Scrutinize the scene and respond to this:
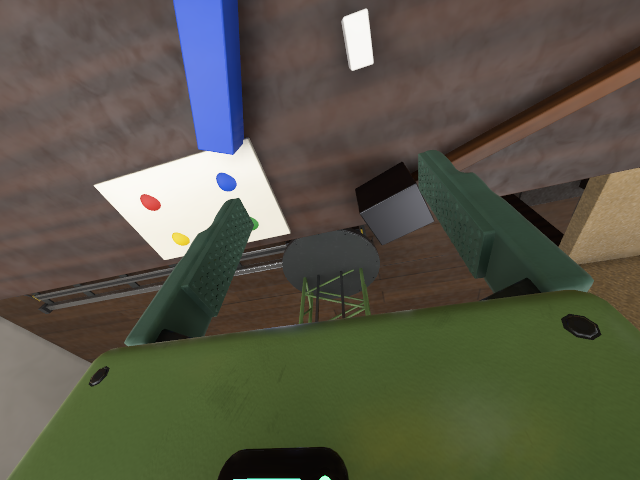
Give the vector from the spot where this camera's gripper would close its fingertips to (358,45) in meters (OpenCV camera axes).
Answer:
(0.034, -0.166, 0.096)

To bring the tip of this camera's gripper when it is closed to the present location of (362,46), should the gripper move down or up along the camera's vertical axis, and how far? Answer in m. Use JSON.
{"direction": "up", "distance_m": 0.166}

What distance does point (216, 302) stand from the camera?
0.353 feet

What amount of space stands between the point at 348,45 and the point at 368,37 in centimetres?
2.0

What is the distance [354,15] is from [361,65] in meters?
0.040

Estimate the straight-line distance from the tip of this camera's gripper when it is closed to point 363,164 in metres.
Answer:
0.233

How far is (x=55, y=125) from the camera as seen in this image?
1.078 ft

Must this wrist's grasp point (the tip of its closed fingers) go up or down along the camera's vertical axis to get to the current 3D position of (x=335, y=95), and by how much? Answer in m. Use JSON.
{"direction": "up", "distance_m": 0.152}

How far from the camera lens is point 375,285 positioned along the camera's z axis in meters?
1.678

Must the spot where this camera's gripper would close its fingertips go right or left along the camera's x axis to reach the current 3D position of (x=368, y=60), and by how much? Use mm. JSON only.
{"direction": "right", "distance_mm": 46}

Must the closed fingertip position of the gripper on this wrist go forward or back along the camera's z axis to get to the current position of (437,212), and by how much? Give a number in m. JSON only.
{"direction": "back", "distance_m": 0.030}

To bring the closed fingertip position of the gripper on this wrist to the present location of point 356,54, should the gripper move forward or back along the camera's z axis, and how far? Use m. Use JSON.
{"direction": "forward", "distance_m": 0.100}

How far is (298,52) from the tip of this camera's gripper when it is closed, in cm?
22.7

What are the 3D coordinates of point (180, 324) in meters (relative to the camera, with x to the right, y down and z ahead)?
(-0.053, 0.032, 0.090)

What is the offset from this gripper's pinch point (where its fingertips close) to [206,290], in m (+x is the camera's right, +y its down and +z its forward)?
(-0.053, 0.050, -0.041)

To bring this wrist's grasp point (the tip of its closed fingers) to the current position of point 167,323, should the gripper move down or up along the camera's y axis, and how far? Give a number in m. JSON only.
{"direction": "down", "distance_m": 0.057}

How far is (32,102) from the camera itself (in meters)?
0.311

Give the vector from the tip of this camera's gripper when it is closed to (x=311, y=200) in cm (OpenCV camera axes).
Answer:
(-1.8, -3.7, 25.0)

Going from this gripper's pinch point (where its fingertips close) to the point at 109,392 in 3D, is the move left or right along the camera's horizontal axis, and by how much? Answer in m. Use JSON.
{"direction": "left", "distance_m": 0.049}

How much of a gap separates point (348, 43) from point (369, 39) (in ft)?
0.068
